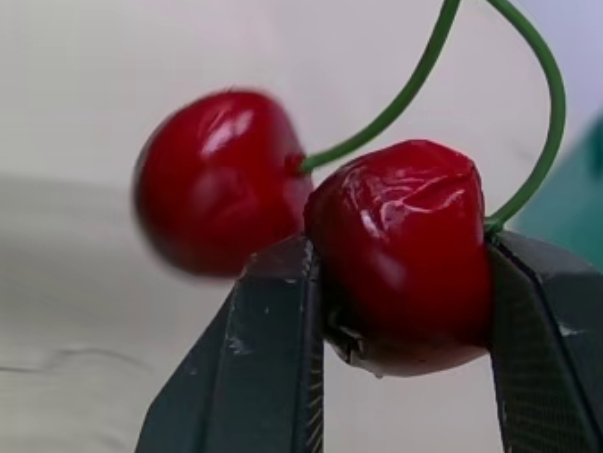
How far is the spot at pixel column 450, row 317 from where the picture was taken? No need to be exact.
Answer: 0.09 metres
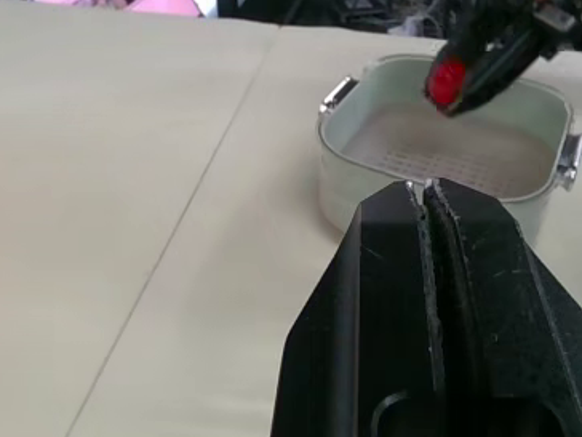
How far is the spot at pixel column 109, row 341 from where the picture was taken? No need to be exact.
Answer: 0.36 metres
